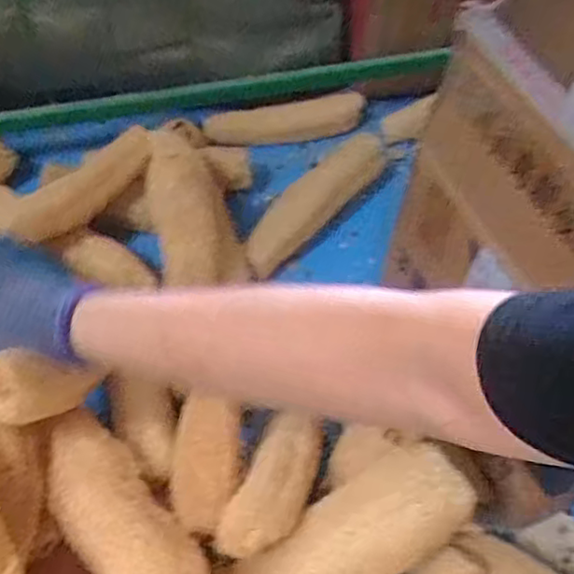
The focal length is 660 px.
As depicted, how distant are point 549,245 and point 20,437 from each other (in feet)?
1.460

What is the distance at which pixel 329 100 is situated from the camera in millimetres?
1004

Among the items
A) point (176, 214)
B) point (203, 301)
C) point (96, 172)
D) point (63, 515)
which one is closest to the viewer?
point (203, 301)

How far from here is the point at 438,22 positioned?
3.309ft

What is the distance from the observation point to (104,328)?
38.7 cm

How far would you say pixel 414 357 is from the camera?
33.4 centimetres

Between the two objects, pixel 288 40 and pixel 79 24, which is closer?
pixel 79 24

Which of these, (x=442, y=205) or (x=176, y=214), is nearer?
(x=442, y=205)

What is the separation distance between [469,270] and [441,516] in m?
0.208

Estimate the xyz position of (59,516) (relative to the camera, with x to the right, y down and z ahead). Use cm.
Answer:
(-18.6, 18.7, 54.5)

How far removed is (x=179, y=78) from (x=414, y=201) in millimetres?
428

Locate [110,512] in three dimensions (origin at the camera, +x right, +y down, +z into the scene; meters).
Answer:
(-0.138, 0.176, 0.522)

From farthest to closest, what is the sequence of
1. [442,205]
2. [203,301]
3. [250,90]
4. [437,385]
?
[250,90] → [442,205] → [203,301] → [437,385]

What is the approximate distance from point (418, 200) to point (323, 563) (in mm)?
348

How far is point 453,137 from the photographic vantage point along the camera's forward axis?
554 mm

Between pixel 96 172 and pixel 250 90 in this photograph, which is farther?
pixel 250 90

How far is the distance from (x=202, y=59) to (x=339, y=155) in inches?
9.52

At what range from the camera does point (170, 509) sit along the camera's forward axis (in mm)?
559

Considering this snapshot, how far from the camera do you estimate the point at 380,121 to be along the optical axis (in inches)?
41.86

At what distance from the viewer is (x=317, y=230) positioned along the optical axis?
2.886 ft

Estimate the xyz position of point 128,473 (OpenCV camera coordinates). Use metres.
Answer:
(-0.135, 0.158, 0.566)

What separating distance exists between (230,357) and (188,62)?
65.9 centimetres

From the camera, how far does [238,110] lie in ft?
3.231
